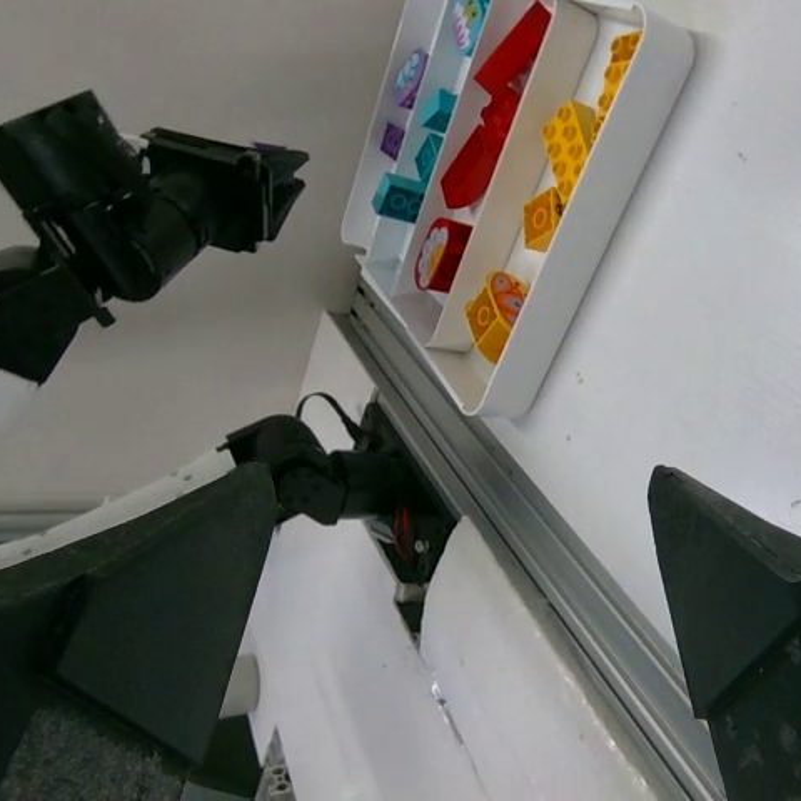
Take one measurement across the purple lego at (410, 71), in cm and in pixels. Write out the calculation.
Physical size ≈ 5.2 cm
Edges: (399, 106), (418, 49)
Apparent size = √((418 - 399)² + (106 - 49)²) = 60 px
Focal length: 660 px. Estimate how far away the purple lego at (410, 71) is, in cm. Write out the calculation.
Depth = focal length · physical size / apparent size = 660 · 5.2 / 60 = 57.2 cm
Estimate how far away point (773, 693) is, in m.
0.085
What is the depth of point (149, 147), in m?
0.466
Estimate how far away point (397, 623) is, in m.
0.606
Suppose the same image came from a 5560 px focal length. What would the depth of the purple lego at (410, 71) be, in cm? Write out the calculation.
Depth = focal length · physical size / apparent size = 5560 · 5.2 / 60 = 481.9 cm
